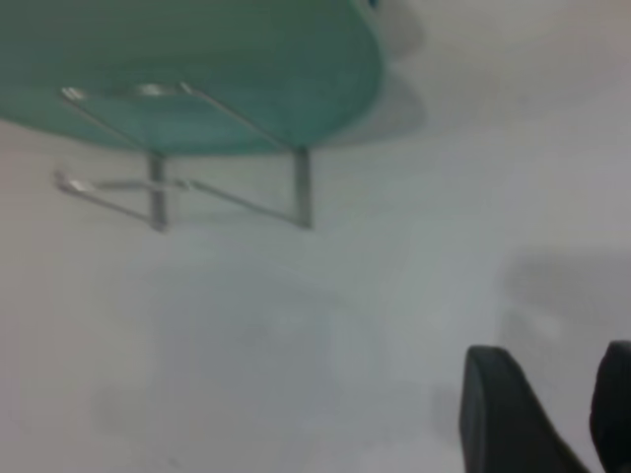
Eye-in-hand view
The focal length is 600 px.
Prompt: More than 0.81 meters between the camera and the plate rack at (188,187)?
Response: no

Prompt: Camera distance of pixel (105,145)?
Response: 32.3 centimeters

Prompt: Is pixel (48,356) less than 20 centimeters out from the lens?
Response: no

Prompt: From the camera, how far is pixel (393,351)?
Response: 29.6 centimeters

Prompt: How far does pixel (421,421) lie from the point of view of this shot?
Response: 28.9 centimeters

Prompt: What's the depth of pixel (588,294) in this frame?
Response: 27.6 centimeters

